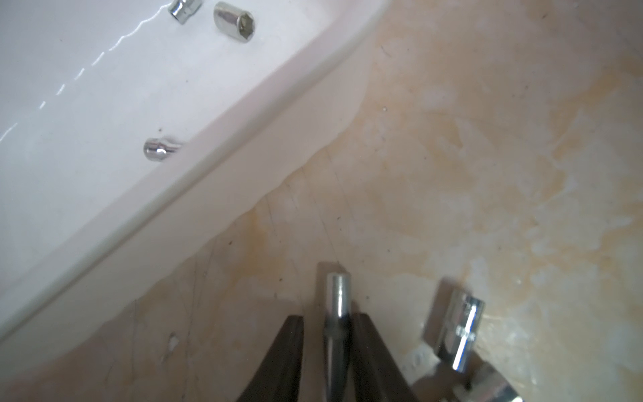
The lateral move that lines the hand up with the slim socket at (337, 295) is 5 mm to the right.
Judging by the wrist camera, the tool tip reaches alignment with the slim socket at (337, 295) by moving up.
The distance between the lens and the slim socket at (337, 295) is 94 mm.
